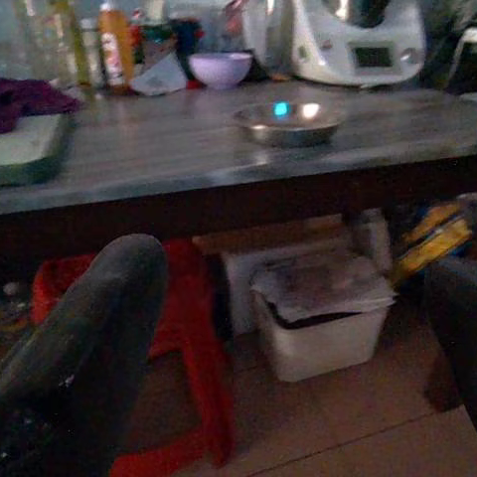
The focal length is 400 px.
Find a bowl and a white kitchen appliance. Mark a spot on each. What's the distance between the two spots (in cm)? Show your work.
Bowl: at (218, 70), depth ≈ 85.0 cm
White kitchen appliance: at (321, 39), depth ≈ 85.3 cm
Gap in the image plane ≈ 22.9 cm
Depth gap = 85.3 - 85.0 = 0.3 cm
Distance = √(gap in the image plane² + depth gap²) = √(22.9² + 0.3²) = 22.9 cm
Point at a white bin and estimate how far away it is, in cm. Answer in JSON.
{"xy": [301, 353], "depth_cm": 100.9}
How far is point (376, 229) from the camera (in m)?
1.11
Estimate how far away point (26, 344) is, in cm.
6.3
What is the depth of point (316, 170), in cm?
48.4
